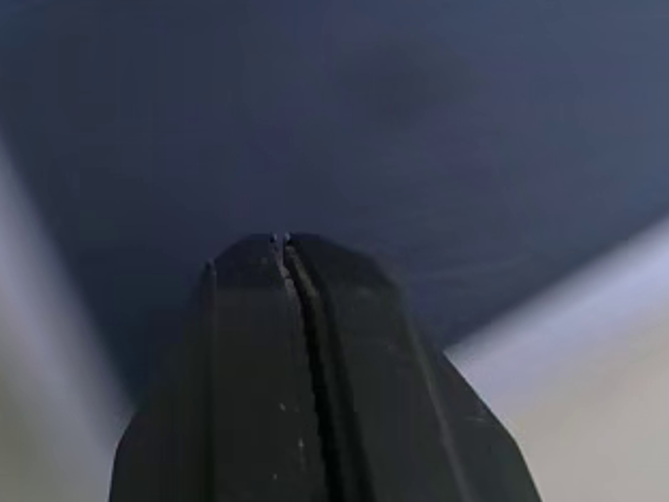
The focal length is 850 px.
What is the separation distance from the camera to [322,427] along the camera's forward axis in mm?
67

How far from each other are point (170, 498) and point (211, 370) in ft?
0.036

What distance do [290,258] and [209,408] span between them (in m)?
0.022

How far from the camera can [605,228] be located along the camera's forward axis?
0.383ft

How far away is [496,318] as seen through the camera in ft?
0.360

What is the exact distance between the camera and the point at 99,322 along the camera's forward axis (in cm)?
9.4

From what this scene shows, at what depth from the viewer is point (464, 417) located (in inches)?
2.78

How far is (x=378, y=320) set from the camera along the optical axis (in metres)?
0.074

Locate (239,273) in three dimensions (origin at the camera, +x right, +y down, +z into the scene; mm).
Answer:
(-9, 2, 80)

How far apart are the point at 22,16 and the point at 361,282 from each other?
0.054 meters

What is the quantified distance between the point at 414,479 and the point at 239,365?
0.016 meters

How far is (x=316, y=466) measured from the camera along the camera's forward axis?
0.063 meters

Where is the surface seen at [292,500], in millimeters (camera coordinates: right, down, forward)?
(-3, 17, 59)

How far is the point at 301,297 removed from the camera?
77 mm

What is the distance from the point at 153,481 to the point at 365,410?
0.055 ft

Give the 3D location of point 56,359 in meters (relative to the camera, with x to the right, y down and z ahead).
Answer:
(-0.031, 0.012, 0.093)

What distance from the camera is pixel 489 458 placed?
0.068 meters
